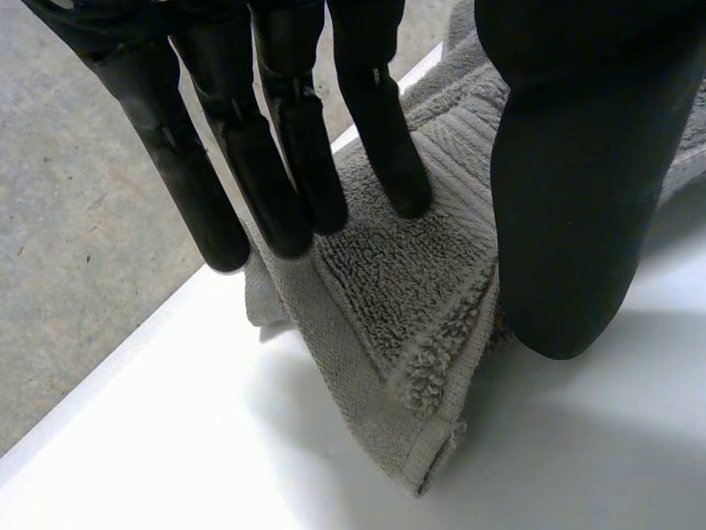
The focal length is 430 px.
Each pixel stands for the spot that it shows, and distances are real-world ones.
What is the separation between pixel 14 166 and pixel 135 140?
0.430ft

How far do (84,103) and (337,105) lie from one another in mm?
359

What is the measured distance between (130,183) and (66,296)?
15.6cm

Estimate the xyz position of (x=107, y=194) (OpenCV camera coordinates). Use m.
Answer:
(-0.305, -0.091, 0.532)

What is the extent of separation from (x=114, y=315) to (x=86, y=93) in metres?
0.273

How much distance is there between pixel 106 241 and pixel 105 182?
0.237ft

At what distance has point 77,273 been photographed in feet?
1.688

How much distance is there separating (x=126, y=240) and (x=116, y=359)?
14.9cm

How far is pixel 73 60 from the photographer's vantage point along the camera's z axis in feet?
1.690

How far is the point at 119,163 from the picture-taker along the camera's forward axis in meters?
0.539

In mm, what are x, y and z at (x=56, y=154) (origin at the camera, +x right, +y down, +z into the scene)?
(-349, -135, 504)

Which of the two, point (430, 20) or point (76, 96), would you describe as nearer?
point (76, 96)

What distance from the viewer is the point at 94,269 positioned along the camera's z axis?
0.523 meters

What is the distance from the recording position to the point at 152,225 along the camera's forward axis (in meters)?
0.559

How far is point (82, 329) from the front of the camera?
516 mm

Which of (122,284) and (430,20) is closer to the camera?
(122,284)

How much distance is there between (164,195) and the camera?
1.864 ft

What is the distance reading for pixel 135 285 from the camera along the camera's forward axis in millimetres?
547

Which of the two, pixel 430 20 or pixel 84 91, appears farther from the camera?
pixel 430 20

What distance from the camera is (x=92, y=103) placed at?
20.63 inches

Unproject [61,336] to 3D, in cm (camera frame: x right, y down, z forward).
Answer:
(-34.4, 8.0, 50.5)
